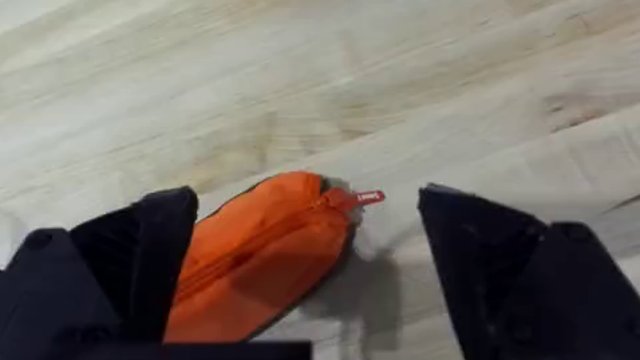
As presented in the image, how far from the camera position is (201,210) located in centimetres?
38.4

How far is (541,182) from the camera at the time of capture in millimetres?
338

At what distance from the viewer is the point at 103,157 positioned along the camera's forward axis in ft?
1.356

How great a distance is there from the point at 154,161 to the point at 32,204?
11.9 centimetres

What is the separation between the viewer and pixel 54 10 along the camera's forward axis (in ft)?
1.508

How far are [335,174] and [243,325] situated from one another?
12.6 centimetres

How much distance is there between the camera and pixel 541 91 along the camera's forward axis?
1.150 feet

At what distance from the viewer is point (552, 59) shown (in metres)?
0.354

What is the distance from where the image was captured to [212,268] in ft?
1.008

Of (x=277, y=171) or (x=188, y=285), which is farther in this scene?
(x=277, y=171)

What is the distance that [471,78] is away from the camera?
36.3 centimetres

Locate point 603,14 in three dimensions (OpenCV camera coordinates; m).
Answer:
(0.202, -0.119, 0.353)

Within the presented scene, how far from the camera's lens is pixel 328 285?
35.3 cm

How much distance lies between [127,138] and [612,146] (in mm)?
369

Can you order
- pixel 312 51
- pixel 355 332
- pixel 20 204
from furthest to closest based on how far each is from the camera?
pixel 20 204 > pixel 312 51 > pixel 355 332

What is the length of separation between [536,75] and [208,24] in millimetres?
268

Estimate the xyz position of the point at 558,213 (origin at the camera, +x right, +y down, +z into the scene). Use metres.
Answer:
(0.159, 0.022, 0.332)

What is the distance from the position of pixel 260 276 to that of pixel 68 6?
339 mm

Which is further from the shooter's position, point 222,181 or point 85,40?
point 85,40

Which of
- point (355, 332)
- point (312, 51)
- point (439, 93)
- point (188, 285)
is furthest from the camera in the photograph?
point (312, 51)

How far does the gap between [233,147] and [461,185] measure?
17.6 centimetres

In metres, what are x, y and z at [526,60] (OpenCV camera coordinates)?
(0.149, -0.087, 0.357)

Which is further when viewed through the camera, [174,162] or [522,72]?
[174,162]
